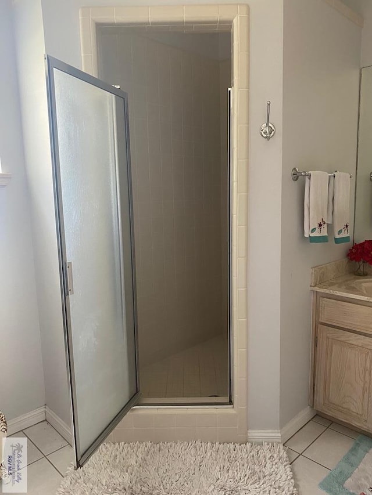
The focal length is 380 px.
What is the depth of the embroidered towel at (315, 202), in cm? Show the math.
Endpoints: (316, 171), (315, 242)
Physical span: about 37.4 cm
Span in the image = sqrt((316 - 315)^2 + (242 - 171)^2) = 71 px
Distance from the camera = focal length * physical span / span in the image = 380 * 37.4 / 71 = 200.2 cm
